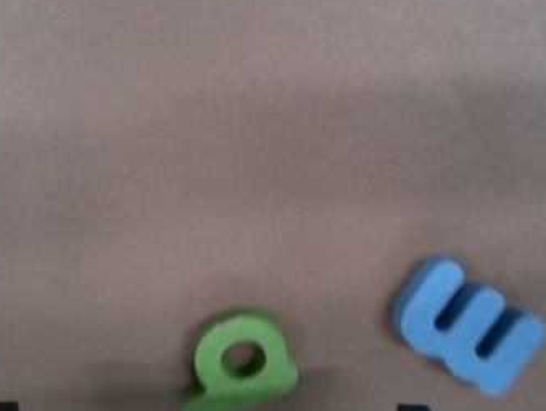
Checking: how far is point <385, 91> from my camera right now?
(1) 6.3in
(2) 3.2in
1
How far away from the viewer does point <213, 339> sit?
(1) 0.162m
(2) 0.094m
1
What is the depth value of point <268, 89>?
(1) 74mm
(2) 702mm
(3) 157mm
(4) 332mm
3
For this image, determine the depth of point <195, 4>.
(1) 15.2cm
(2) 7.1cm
1
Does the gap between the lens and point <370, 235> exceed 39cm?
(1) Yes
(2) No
2
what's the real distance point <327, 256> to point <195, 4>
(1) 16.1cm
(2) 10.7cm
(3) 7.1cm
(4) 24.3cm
3
